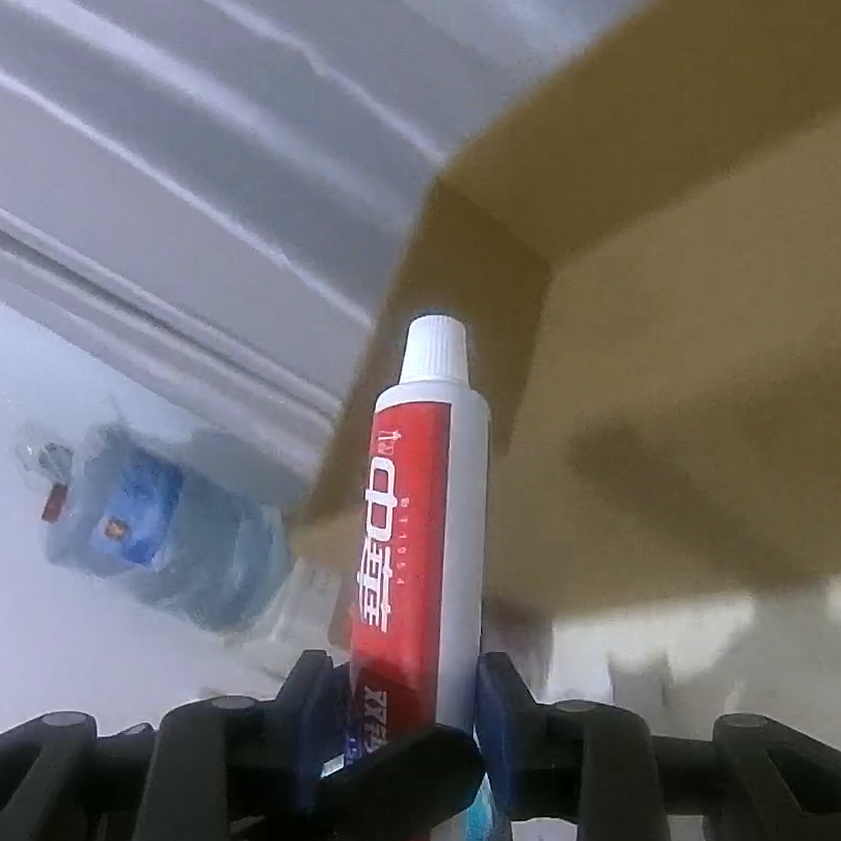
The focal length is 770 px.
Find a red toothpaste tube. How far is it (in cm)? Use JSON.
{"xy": [417, 612], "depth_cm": 12.7}
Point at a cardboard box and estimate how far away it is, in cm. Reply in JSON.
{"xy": [792, 283], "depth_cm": 32.4}
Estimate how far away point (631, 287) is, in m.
0.440
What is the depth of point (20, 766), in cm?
7.4
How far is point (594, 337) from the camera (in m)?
0.452
